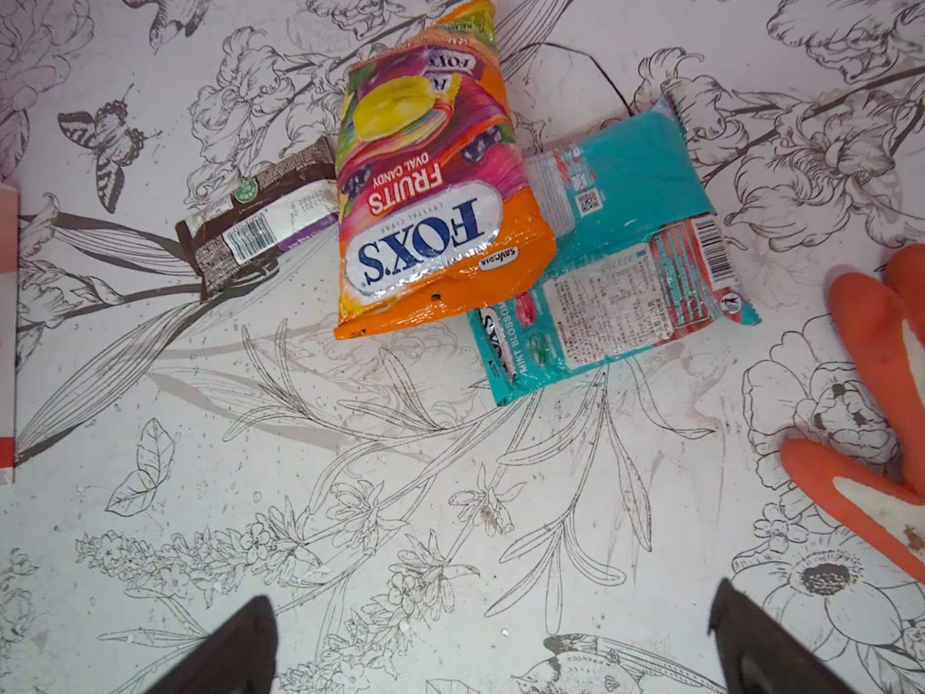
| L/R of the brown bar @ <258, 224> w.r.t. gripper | left |
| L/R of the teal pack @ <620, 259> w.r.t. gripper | right |
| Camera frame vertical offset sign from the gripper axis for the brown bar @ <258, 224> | up |
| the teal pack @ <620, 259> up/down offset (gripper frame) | 3.0 cm up |
